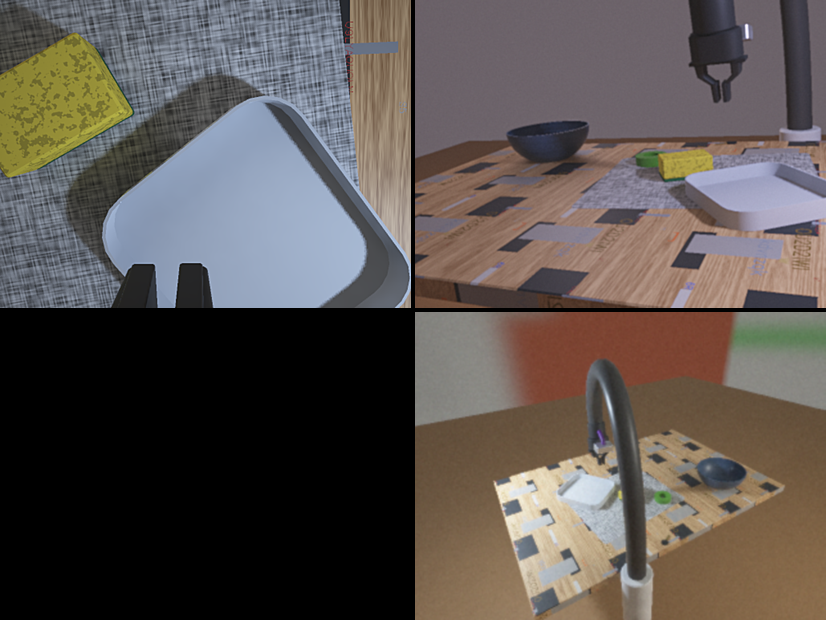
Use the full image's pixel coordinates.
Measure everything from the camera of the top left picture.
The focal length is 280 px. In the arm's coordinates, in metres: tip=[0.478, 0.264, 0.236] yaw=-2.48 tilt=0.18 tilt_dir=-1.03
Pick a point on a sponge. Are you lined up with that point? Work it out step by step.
Sponge: pixel (56, 104)
Going straight down, the gripper lands at: (183, 190)
Error right in the image ≈ -0.080 m
Error up in the image ≈ 0.067 m
Image right, in the arm's axes = (cos(yaw), sin(yaw)) = (cos(-2.48), sin(-2.48)) = (-0.789, -0.614)
Image up, in the arm's axes = (-sin(yaw), cos(yaw)) = (0.614, -0.789)
Move = error right · image right + error up · image up = -0.080 · (-0.789, -0.614) + 0.067 · (0.614, -0.789) = (0.104, -0.004) m
New position = tip + move = (0.478, 0.264) + (0.104, -0.004) = (0.582, 0.260) m
Length of the move = √(0.104² + (-0.004)²) = 0.104 m
Lined up (within 0.02 m)? 0.104 ≥ 0.02, so no
